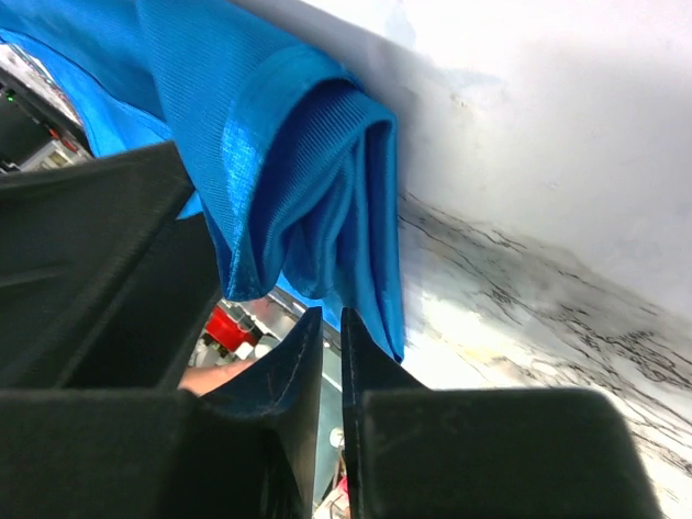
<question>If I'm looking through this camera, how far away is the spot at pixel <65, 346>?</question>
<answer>roughly 9.1 cm</answer>
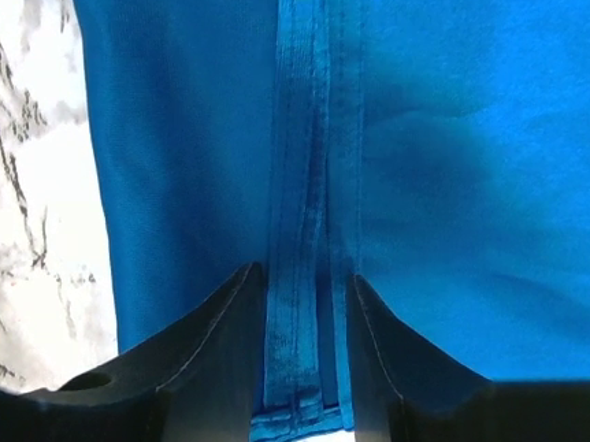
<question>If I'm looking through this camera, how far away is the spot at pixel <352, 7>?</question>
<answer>roughly 12.6 cm</answer>
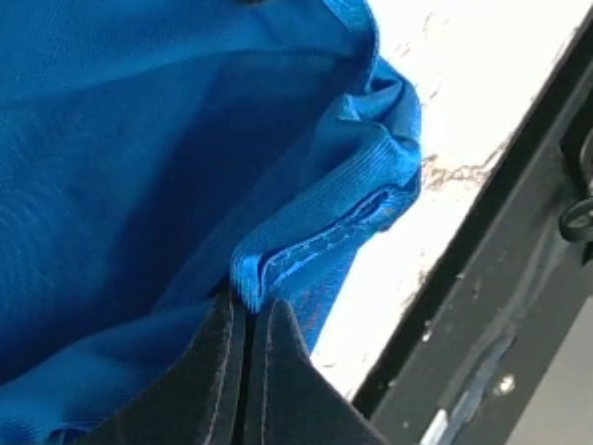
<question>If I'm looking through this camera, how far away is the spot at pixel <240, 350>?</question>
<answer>roughly 11.2 cm</answer>
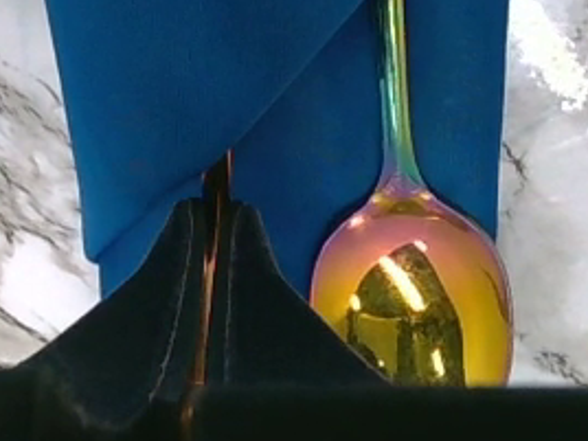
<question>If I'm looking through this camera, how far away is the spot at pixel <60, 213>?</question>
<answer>roughly 19.8 cm</answer>
